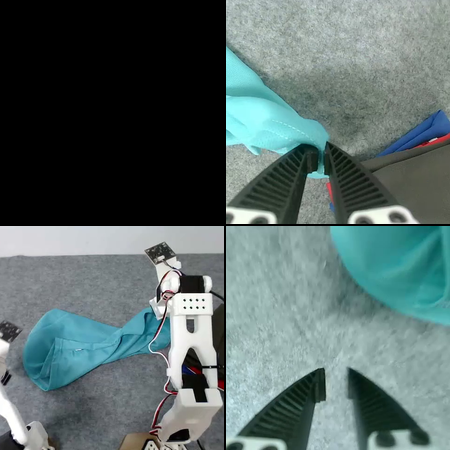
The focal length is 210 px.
Q: From the camera, how far is the blue shirt at (423, 135)?
A: 250 mm
Q: How far does the camera sit from pixel (275, 46)?
A: 228 mm
Q: I want to know how far pixel (233, 151) is from the camera.
A: 232 mm
Q: Find the depth of pixel (331, 36).
A: 237 mm
Q: Which has more distance from the camera: pixel (254, 19) or pixel (435, 63)?
A: pixel (435, 63)
Q: How far does pixel (399, 60) lie from the point of view of this shot?
A: 252 mm
Q: Range to pixel (442, 133)?
A: 247 mm
